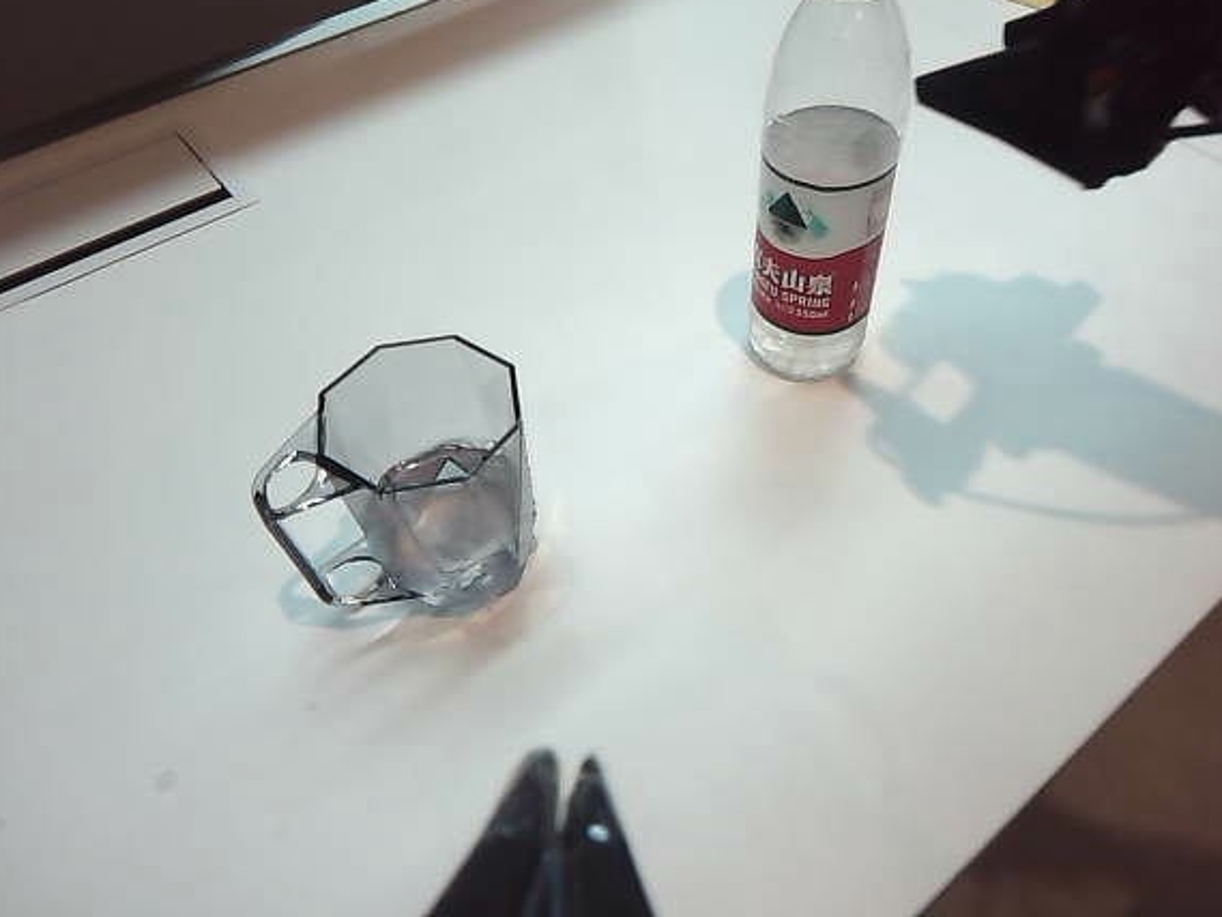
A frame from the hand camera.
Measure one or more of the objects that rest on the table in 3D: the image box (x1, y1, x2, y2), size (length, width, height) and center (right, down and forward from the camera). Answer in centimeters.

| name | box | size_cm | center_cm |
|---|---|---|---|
| clear glass mug | [253, 335, 535, 614] | [15.0, 8.5, 10.3] | [-10.6, 1.2, 42.6] |

